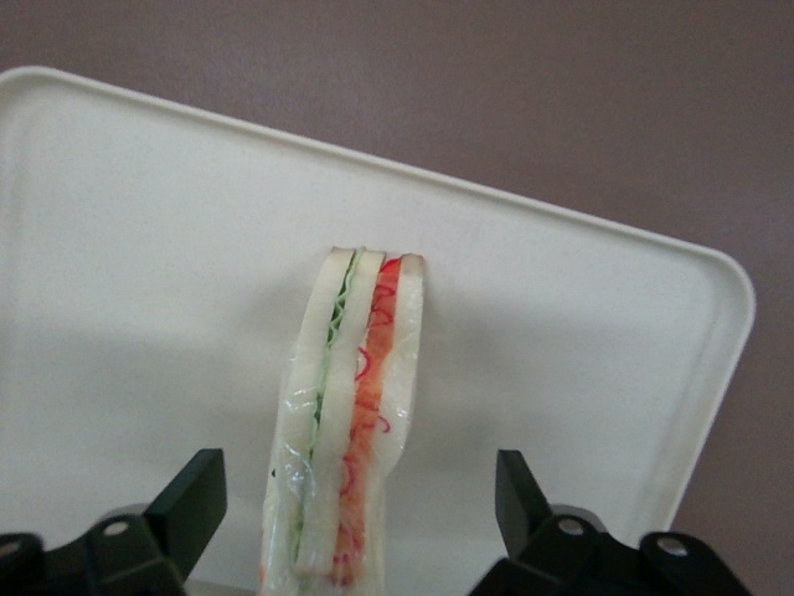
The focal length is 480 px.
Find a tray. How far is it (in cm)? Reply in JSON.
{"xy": [149, 248], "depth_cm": 23.2}
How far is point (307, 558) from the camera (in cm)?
16.7
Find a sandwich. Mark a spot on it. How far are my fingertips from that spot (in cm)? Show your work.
Where the fingertips would meet: at (364, 458), depth ≈ 16.3 cm
Sandwich: at (354, 397), depth ≈ 17.3 cm
Forward = object depth - fingertip depth = 17.3 - 16.3 = 1.0 cm
Right of the fingertips ≈ -0.4 cm
Down from the fingertips ≈ -1.9 cm
Total distance = √(forward² + right² + down²) = √(1.0² + (-0.4)² + (-1.9)²) = 2.2 cm
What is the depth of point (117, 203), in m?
0.228
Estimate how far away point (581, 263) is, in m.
0.243
